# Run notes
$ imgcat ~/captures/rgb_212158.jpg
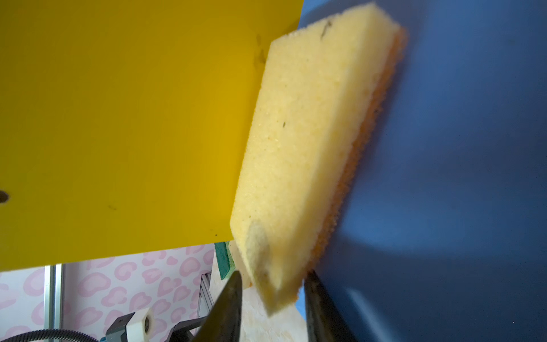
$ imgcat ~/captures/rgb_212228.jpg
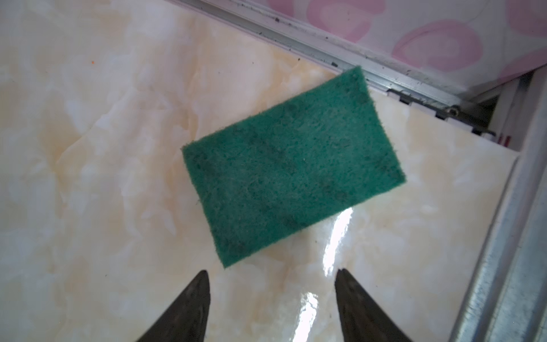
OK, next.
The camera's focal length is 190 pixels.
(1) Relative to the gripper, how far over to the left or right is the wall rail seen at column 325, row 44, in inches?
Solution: right: 2.0
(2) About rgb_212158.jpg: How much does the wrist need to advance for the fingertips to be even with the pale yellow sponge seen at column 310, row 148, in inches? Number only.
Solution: 0.5
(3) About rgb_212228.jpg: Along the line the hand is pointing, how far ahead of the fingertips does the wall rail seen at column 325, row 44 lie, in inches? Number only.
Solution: 5.6
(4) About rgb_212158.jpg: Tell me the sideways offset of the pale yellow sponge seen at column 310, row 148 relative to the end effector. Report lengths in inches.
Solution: right: 0.7
